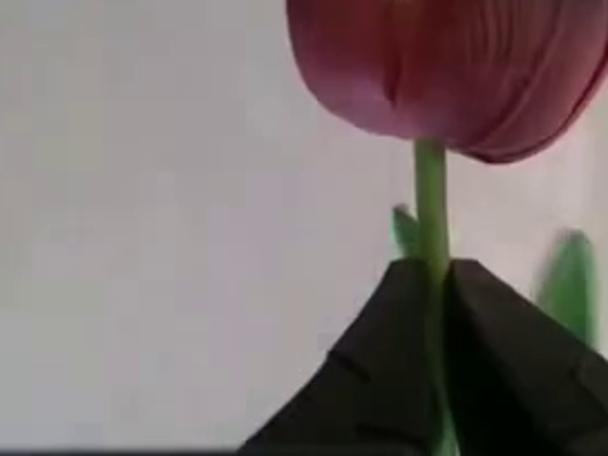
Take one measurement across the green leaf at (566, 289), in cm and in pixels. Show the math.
Physical span ≈ 2.0 cm
Edge pixels: (539, 289), (595, 289)
Span in the image = 595 - 539 = 56 px
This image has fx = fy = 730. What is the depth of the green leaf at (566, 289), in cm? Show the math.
Distance = focal length × physical span / span in the image = 730 × 2.0 / 56 = 26.1 cm
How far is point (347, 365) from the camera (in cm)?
7.1
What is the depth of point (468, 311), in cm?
8.5
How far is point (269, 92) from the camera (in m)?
0.29
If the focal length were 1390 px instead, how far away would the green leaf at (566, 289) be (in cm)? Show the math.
Distance = focal length × physical span / span in the image = 1390 × 2.0 / 56 = 49.6 cm
